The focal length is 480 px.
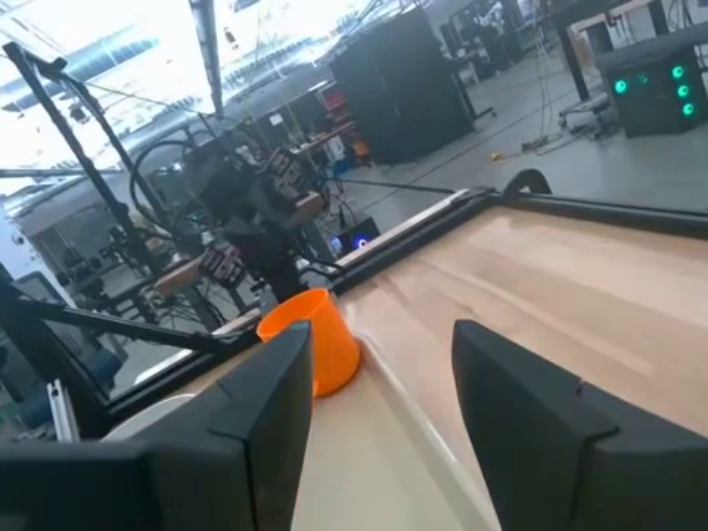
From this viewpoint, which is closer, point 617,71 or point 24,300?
point 24,300

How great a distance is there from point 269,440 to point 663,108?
3584mm

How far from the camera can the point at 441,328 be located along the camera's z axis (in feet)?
1.721

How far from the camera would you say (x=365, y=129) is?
5.006 m

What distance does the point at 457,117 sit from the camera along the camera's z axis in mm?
5011

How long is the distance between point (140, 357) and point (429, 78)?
150.17 inches

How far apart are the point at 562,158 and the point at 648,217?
3.474 metres

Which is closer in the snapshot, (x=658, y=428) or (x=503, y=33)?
(x=658, y=428)

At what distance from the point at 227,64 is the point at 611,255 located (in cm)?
490.7

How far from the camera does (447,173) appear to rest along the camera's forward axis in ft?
14.420

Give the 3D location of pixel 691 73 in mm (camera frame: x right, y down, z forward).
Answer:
(1963, -1122, 2797)

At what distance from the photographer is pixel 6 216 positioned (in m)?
3.846

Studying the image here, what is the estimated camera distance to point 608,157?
3.228 metres

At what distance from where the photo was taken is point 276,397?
0.232 feet

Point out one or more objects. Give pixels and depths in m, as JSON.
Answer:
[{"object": "tall dark cabinet", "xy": [391, 89], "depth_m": 4.909}]

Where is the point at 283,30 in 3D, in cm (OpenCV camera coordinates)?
(-69.4, -232.7, 471.4)

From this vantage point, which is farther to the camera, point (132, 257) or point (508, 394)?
point (132, 257)

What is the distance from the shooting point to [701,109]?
2.862 meters
